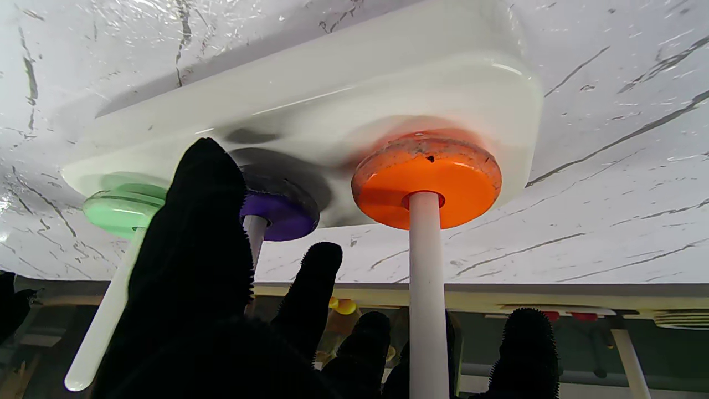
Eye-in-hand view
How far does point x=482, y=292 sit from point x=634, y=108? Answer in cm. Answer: around 49.7 cm
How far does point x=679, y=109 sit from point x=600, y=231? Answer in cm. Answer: around 11.0 cm
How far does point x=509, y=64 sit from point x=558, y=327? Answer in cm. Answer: around 59.0 cm
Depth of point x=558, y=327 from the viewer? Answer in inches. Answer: around 19.9 in
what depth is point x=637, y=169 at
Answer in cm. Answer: around 14.9 cm
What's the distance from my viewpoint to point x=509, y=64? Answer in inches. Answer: around 2.8 in
